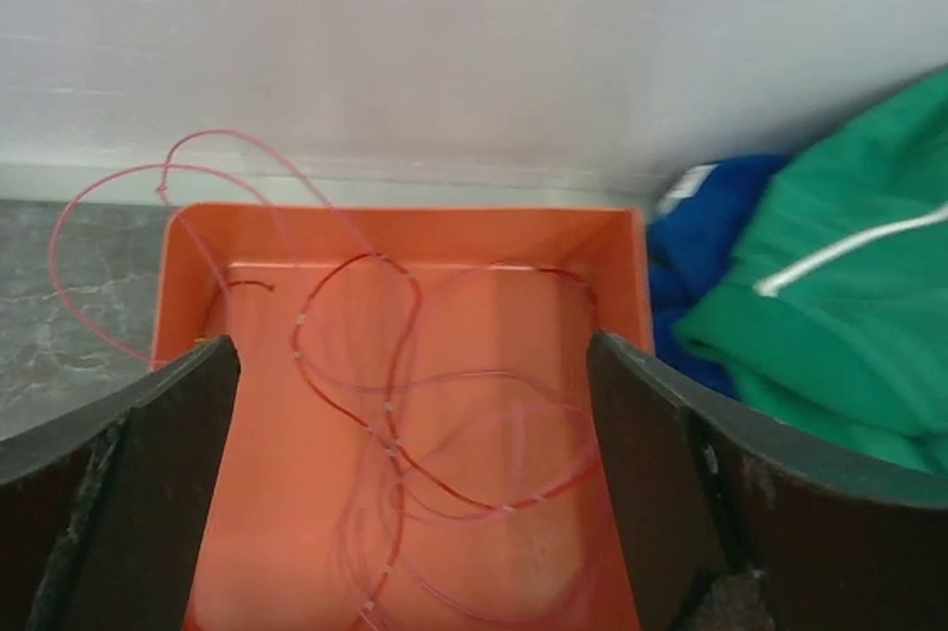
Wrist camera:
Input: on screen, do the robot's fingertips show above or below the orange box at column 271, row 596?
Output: Above
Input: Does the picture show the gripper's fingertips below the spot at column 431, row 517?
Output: No
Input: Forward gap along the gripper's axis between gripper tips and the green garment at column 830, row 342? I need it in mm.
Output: About 48 mm
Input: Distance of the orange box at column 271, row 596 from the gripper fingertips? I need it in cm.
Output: About 18.1 cm
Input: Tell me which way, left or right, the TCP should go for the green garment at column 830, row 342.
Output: Right
